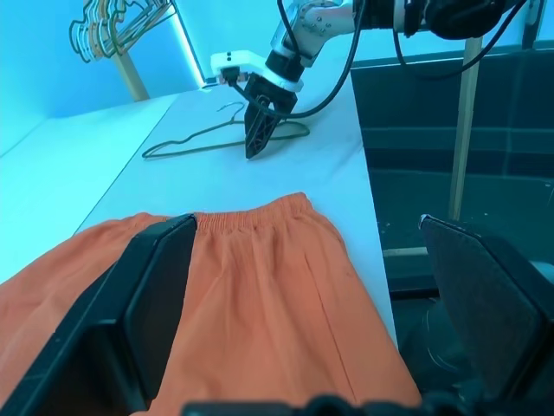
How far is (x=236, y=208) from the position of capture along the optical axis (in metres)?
0.407

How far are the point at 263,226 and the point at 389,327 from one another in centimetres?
15.9

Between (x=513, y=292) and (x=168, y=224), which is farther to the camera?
(x=168, y=224)

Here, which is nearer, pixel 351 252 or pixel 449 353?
pixel 351 252

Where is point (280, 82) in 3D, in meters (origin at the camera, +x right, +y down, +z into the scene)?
(0.004, -0.160, 0.432)

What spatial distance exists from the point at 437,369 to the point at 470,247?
46.1 centimetres

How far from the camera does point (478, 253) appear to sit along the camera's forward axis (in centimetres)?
7.7

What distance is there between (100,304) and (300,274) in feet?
0.785

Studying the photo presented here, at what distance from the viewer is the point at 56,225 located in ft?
1.557

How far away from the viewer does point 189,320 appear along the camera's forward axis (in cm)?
28.7

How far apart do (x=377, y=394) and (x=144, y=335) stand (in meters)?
0.186

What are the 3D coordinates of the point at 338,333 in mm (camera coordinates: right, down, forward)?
(44, 88, 240)

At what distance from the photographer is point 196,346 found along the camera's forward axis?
26.8 cm

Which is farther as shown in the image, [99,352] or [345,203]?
[345,203]

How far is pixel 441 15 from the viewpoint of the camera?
332 mm

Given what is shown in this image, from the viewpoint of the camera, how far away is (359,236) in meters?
0.322

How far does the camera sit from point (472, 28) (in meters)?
0.334
